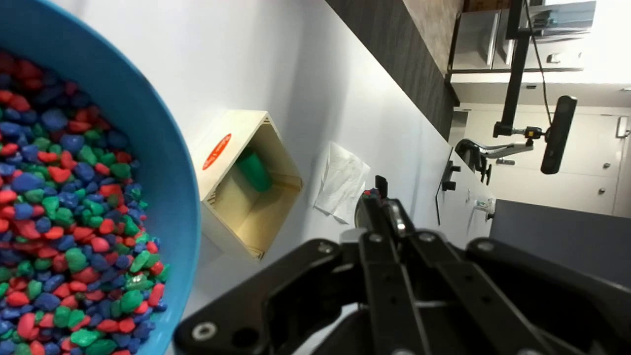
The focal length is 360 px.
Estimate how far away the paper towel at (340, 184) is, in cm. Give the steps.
Real span ≈ 12.8 cm
Edge pixels: (332, 214), (350, 152)
Span in the image = √((350 - 332)² + (214 - 152)²) = 65 px
Distance from the camera = focal length · real span / span in the image = 360 · 12.8 / 65 = 70.9 cm
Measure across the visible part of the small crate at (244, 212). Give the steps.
Real span ≈ 18.1 cm
Edge pixels: (239, 110), (259, 260)
Span in the image = √((259 - 239)² + (260 - 110)²) = 151 px
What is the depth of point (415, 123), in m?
1.061
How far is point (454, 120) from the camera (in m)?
4.976
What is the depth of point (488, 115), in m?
4.809
